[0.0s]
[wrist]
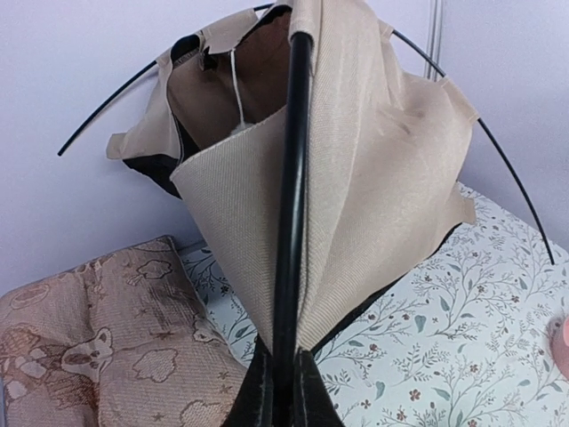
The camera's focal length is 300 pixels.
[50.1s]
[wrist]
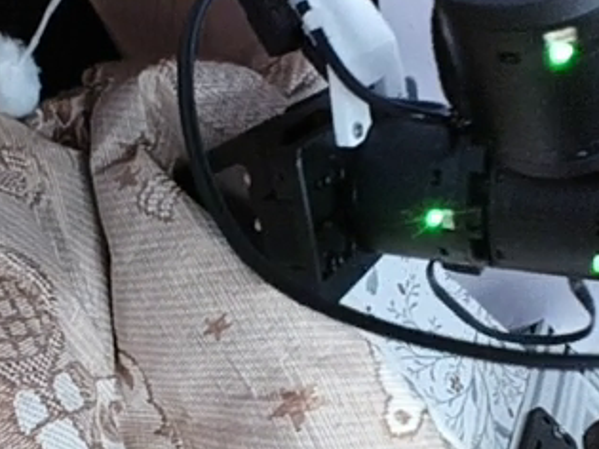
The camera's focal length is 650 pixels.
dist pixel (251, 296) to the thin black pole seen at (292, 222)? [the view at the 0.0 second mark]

2.5 cm.

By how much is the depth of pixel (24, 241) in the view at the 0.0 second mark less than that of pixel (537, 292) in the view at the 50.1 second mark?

27.5 cm.

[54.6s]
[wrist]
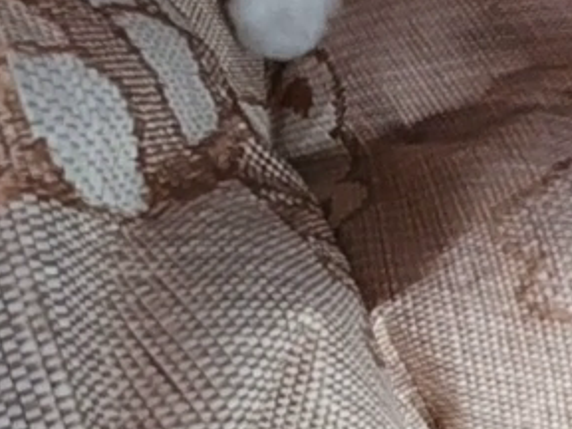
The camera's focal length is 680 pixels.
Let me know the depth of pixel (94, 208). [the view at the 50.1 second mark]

29.1 cm.

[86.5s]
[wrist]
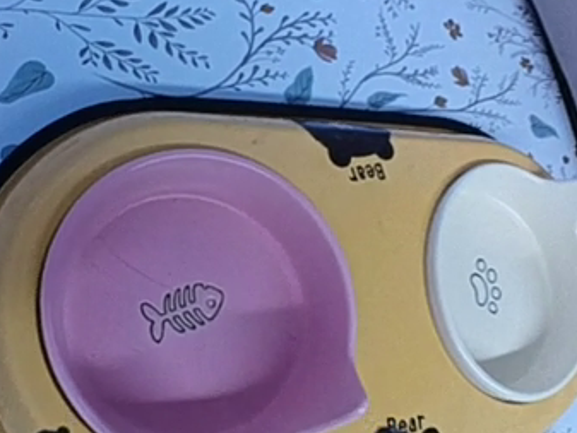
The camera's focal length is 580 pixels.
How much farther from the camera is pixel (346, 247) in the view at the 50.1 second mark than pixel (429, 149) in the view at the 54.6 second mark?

8.6 cm.

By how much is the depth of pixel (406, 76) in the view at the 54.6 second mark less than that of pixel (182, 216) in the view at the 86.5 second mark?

8.3 cm.

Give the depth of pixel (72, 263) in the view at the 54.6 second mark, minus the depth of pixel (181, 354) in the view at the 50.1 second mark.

-18.9 cm.

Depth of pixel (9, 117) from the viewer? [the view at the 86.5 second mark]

25.1 cm.

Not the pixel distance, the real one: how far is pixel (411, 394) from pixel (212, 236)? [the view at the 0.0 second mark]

38.2 cm.

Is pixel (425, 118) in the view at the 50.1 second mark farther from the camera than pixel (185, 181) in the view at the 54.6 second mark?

Yes.

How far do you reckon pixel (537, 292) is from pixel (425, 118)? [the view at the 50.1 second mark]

49.2 cm.

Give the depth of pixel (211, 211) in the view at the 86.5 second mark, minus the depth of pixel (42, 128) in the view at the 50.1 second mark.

-4.9 cm.

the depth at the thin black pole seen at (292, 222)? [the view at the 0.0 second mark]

8.1 cm.

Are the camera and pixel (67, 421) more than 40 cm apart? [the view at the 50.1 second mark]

No.

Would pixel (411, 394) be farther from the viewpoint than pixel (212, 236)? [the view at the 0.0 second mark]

Yes.

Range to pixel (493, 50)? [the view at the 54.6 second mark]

15.9 cm.

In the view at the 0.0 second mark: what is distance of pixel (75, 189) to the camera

40.2 cm.

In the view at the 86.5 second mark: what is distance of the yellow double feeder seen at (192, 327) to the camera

24.2 cm.

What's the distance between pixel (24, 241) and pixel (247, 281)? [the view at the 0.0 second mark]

51.6 cm.

